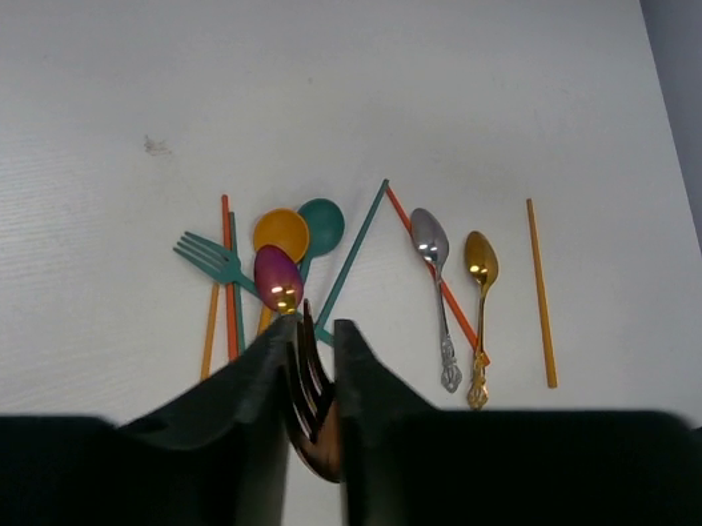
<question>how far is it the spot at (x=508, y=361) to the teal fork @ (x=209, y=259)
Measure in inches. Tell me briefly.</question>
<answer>About 11.5 in, straight-line.</answer>
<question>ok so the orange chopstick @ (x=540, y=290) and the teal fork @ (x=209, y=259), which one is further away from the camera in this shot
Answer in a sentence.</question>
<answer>The orange chopstick is the more distant one.</answer>
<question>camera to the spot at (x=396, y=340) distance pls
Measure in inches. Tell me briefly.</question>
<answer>17.2 in from the camera.</answer>
